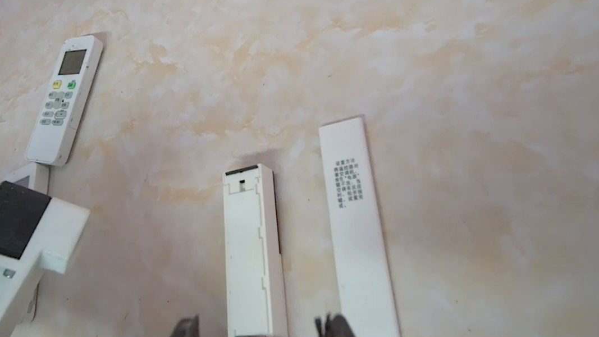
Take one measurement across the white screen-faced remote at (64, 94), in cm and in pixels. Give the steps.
Actual size ≈ 13.0 cm
Edge pixels: (42, 163), (83, 36)
Size in pixels = √((83 − 42)² + (163 − 36)²) = 133 px
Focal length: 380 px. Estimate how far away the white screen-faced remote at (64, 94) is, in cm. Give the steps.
Distance from the camera = focal length × actual size ÷ size in pixels = 380 × 13.0 ÷ 133 = 37.1 cm
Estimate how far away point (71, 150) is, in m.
0.38
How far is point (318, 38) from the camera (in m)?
0.28
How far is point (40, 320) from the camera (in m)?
0.32
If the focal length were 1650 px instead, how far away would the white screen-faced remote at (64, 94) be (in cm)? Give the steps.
Distance from the camera = focal length × actual size ÷ size in pixels = 1650 × 13.0 ÷ 133 = 161.3 cm
